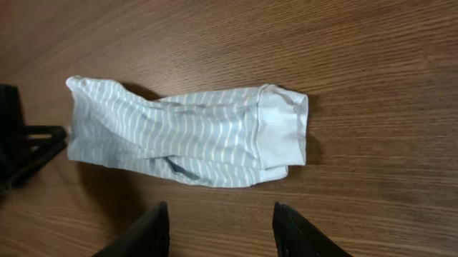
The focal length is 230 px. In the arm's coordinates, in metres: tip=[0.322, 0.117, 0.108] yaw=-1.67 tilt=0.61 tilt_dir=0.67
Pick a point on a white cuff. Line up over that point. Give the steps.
White cuff: at (282, 135)
Going straight down, the gripper lands at: (286, 168)
Gap right in the picture ≈ -0.003 m
Gap up in the picture ≈ 0.028 m
Picture right, in the arm's axes = (cos(yaw), sin(yaw)) = (cos(-1.67), sin(-1.67)) = (-0.099, -0.995)
Picture up, in the arm's axes = (-sin(yaw), cos(yaw)) = (0.995, -0.099)
Move = gap right × picture right + gap up × picture up = -0.003 × (-0.099, -0.995) + 0.028 × (0.995, -0.099) = (0.028, 0.000) m
Target = tip + move = (0.322, 0.117) + (0.028, 0.000) = (0.350, 0.117) m
Distance to move = √(0.028² + 0.000²) = 0.028 m
Lined up already (within 0.02 m)? 0.028 ≥ 0.02, so no
